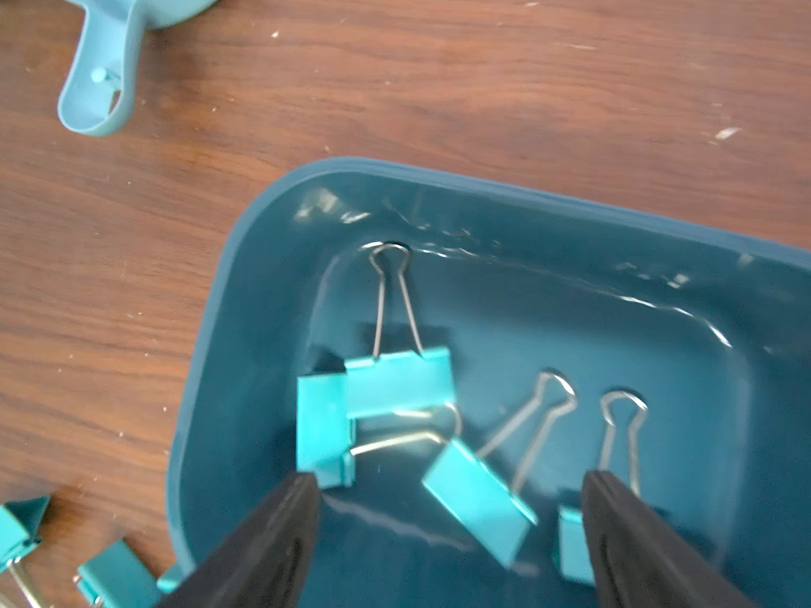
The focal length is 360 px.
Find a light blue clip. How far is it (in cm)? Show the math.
Location: (405, 381)
Endpoints: (379, 244), (402, 410)
Size in the image = sqrt((402 - 379)**2 + (410 - 244)**2) = 168 px
True size ~ 8.3 cm
Depth = focal length * true size / size in the image = 360 * 8.3 / 168 = 17.8 cm
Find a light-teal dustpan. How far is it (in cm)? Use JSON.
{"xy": [116, 6], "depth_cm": 22.4}
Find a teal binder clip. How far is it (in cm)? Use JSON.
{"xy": [473, 492], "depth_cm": 17.2}
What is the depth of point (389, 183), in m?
0.14
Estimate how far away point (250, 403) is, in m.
0.17
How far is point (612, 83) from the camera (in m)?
0.20
